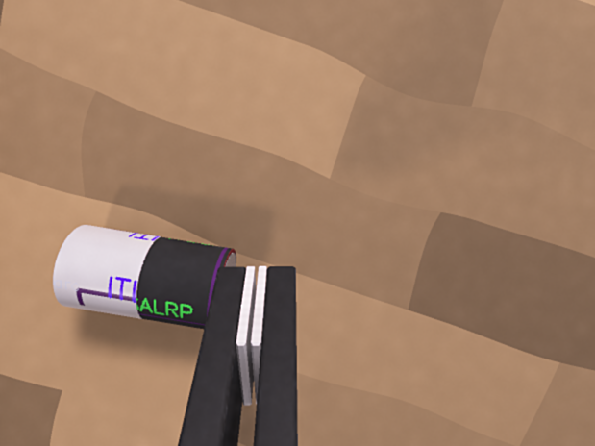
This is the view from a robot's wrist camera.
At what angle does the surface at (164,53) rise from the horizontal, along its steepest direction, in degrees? 0
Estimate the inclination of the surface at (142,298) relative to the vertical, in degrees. 81
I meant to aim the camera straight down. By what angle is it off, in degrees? 11
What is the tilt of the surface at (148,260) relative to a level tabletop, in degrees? 41
